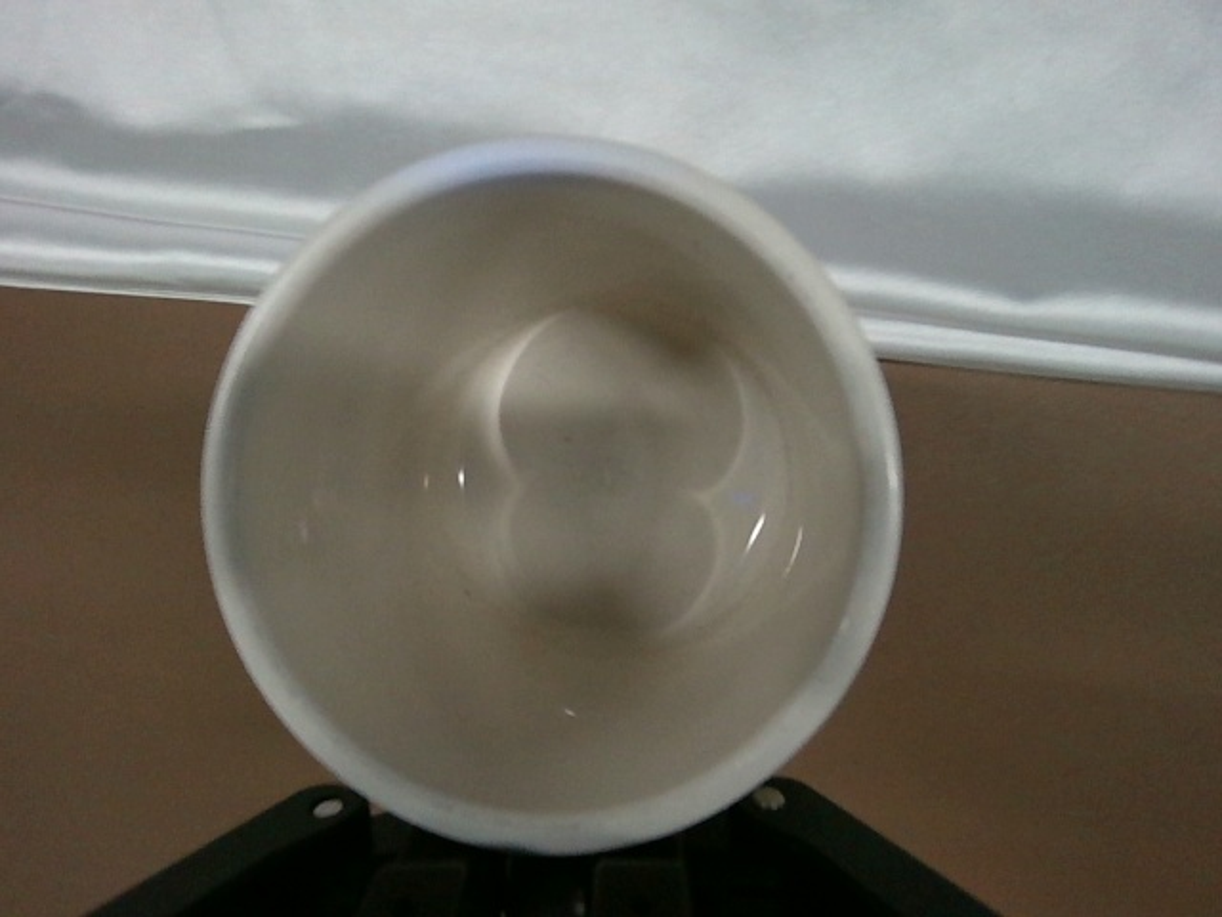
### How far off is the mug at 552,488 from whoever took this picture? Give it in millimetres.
I'd say 184 millimetres.

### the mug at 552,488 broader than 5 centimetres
Yep.

